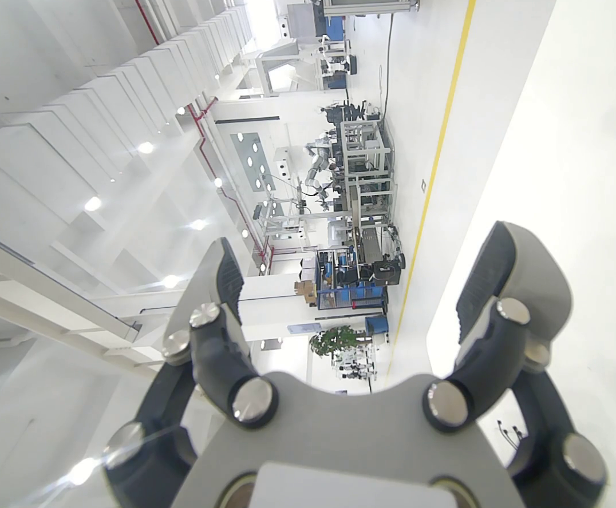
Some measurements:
Please tell me the depth of the potted plant at (336, 337) as seen from the camera. 570 centimetres
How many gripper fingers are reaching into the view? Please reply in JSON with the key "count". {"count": 2}
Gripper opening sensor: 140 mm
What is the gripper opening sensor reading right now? The gripper opening sensor reads 140 mm.
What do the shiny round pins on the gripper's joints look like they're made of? They look like they're made of metal.
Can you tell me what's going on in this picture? A robot gripper is seen from its own camera in a bright white industrial hall turned on its side, with equipment, metal frames and a leafy green plant in the background.
